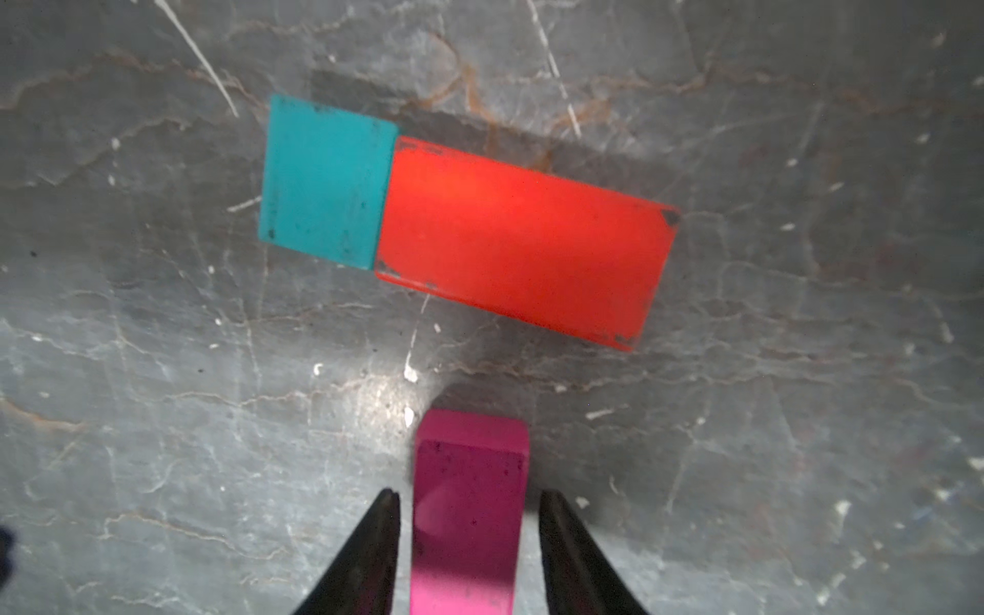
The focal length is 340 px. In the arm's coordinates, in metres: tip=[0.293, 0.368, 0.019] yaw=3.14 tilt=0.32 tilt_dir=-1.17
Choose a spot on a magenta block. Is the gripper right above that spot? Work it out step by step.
Magenta block: pixel (472, 452)
Spot straight below the gripper: (476, 504)
Gap right in the image ~ 0.000 m
Gap up in the image ~ 0.019 m
Image right, in the arm's axes = (cos(yaw), sin(yaw)) = (cos(3.14), sin(3.14)) = (-1.000, 0.002)
Image up, in the arm's axes = (-sin(yaw), cos(yaw)) = (-0.002, -1.000)
Move = gap right * image right + gap up * image up = 0.000 * (-1.000, 0.002) + 0.019 * (-0.002, -1.000) = (0.000, -0.019) m
New position = tip + move = (0.293, 0.368) + (0.000, -0.019) = (0.293, 0.349) m
Length of the move = sqrt(0.000**2 + (-0.019)**2) = 0.019 m
Lined up (within 0.02 m)? 0.019 < 0.02, so yes
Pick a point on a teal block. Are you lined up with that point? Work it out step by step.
Teal block: pixel (327, 181)
Spot straight below the gripper: (476, 504)
Gap right in the image ~ -0.031 m
Gap up in the image ~ 0.078 m
Image right, in the arm's axes = (cos(yaw), sin(yaw)) = (cos(3.14), sin(3.14)) = (-1.000, 0.002)
Image up, in the arm's axes = (-sin(yaw), cos(yaw)) = (-0.002, -1.000)
Move = gap right * image right + gap up * image up = -0.031 * (-1.000, 0.002) + 0.078 * (-0.002, -1.000) = (0.031, -0.078) m
New position = tip + move = (0.293, 0.368) + (0.031, -0.078) = (0.324, 0.290) m
Length of the move = sqrt(0.031**2 + (-0.078)**2) = 0.084 m
Lined up (within 0.02 m)? 0.084 >= 0.02, so no
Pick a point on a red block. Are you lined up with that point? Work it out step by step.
Red block: pixel (524, 240)
Spot straight below the gripper: (476, 504)
Gap right in the image ~ 0.011 m
Gap up in the image ~ 0.067 m
Image right, in the arm's axes = (cos(yaw), sin(yaw)) = (cos(3.14), sin(3.14)) = (-1.000, 0.002)
Image up, in the arm's axes = (-sin(yaw), cos(yaw)) = (-0.002, -1.000)
Move = gap right * image right + gap up * image up = 0.011 * (-1.000, 0.002) + 0.067 * (-0.002, -1.000) = (-0.011, -0.067) m
New position = tip + move = (0.293, 0.368) + (-0.011, -0.067) = (0.282, 0.301) m
Length of the move = sqrt((-0.011)**2 + (-0.067)**2) = 0.068 m
Lined up (within 0.02 m)? 0.068 >= 0.02, so no
